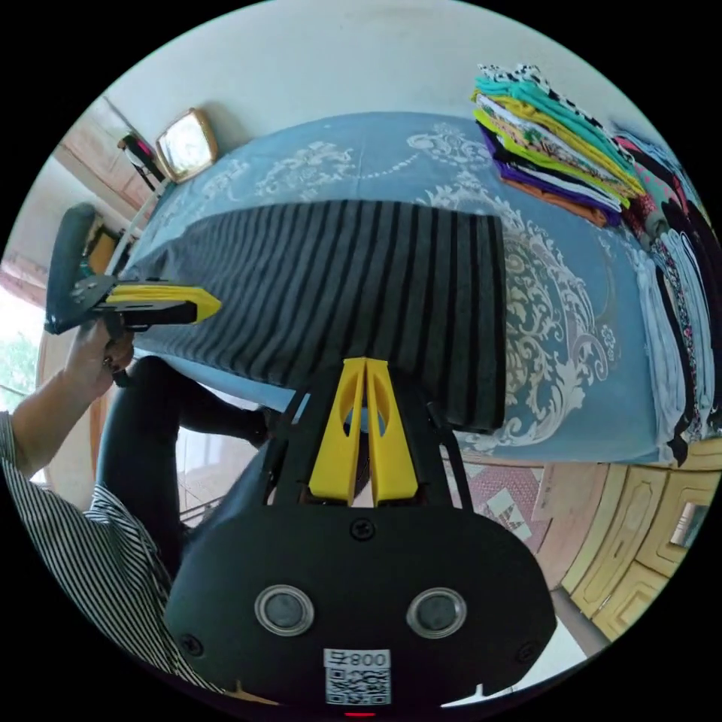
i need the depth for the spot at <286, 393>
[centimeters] 30.7
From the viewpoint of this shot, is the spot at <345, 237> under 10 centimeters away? No.
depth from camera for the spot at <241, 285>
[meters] 0.358
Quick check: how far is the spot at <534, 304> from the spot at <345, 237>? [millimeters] 336
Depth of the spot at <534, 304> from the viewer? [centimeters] 26.4
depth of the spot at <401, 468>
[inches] 2.6
